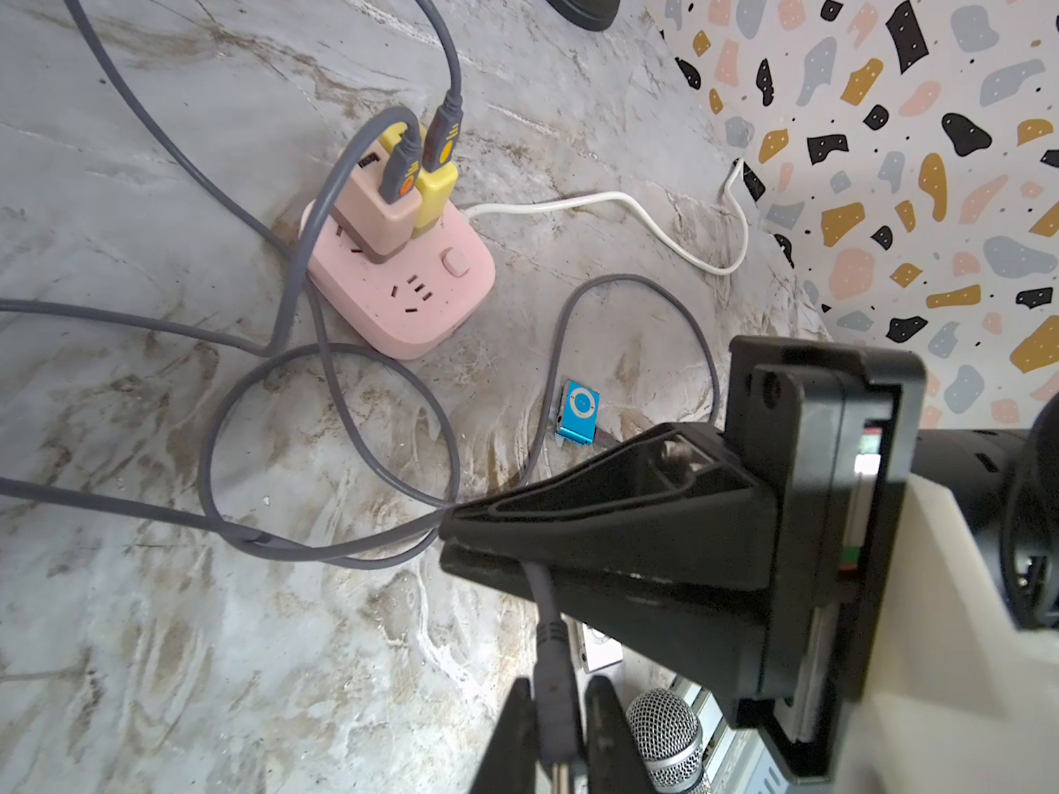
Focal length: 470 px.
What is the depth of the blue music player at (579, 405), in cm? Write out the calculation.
True size ≈ 4.1 cm
Edge pixels: (574, 441), (583, 385)
Apparent size = √((583 - 574)² + (441 - 385)²) = 57 px
Depth = focal length × true size / apparent size = 470 × 4.1 / 57 = 33.8 cm
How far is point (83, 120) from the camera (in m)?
0.244
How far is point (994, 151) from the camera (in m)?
0.463
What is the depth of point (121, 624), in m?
0.208
